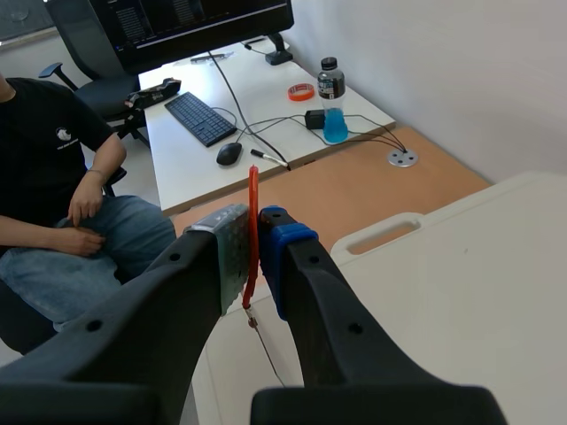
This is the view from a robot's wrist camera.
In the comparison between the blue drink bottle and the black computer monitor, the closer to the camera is the blue drink bottle.
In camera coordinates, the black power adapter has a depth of 39.3 inches.
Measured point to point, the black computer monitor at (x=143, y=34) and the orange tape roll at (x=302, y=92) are 21.0 inches apart.
